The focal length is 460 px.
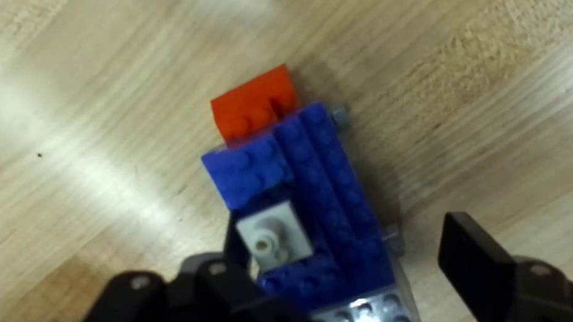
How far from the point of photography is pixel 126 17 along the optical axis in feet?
0.60

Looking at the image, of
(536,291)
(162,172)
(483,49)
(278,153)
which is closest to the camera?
(536,291)

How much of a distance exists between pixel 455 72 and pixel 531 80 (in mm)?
27

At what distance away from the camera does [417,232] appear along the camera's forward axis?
0.633ft

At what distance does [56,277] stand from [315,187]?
5.89 inches

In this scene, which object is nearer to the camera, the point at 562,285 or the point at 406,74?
the point at 562,285

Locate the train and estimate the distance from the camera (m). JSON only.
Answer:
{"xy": [336, 210], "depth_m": 0.152}

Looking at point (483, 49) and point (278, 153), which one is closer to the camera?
point (278, 153)

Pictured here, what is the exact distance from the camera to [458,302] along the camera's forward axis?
0.656 ft

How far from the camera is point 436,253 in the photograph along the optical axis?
195mm

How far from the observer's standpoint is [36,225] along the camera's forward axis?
21.2 centimetres

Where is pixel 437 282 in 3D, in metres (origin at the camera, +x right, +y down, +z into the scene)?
(0.065, 0.053, 0.198)

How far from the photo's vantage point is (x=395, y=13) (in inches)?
6.75

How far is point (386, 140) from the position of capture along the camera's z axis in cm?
18.4

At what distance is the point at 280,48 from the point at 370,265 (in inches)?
3.48

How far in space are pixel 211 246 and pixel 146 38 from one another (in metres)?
0.09

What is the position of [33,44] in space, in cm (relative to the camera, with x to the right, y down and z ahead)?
(-10.5, -4.9, 18.9)

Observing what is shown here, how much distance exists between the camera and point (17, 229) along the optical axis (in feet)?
0.70
